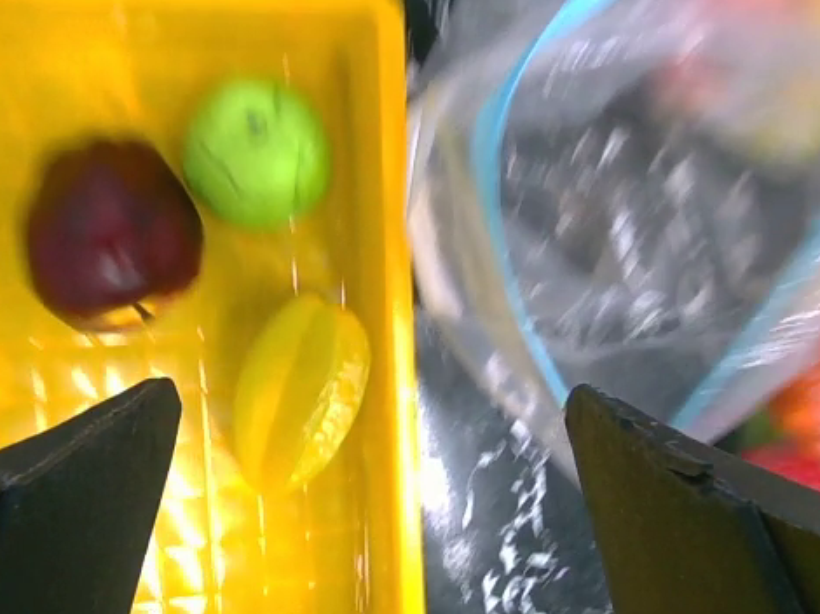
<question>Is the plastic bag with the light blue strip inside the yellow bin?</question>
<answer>No, it's outside the bin.</answer>
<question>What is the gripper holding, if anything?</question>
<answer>Nothing.</answer>
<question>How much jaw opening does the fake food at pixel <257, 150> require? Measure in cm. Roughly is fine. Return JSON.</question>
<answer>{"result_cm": 6}</answer>
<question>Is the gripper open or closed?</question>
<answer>The gripper is open, with its two fingers spread wide apart.</answer>
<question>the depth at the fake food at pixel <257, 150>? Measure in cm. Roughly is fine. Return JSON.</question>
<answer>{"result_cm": 29}</answer>
